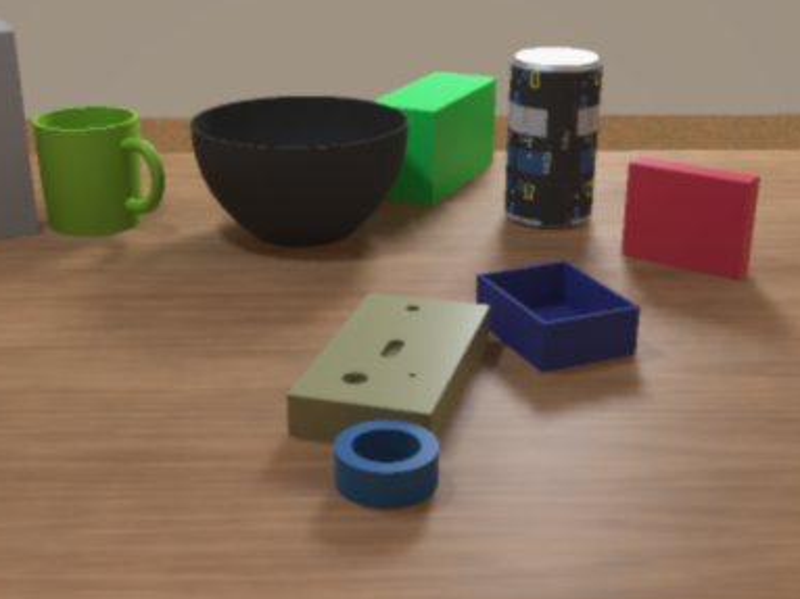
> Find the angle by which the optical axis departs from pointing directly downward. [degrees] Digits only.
68
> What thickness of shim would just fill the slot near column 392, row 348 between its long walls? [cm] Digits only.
0.9
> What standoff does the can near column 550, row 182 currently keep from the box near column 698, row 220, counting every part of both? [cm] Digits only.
5.2
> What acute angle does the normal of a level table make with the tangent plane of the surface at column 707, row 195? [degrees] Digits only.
0
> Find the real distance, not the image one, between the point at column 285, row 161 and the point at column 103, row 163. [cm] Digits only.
15.1
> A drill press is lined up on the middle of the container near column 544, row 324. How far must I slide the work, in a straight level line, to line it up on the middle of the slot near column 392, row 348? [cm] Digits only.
11.6
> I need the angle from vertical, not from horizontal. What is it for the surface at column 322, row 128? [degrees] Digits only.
11
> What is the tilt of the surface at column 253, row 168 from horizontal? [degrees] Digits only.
84
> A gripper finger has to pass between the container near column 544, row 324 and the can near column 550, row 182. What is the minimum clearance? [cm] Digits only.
14.0
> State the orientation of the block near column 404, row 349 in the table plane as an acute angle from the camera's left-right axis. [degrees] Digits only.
74
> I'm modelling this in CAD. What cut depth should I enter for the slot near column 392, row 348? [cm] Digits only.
0.5
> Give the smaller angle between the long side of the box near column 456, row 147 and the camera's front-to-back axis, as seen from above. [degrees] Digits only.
25
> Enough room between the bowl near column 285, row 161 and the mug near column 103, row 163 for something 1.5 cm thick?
Yep.
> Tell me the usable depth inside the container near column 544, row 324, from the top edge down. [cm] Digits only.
2.8
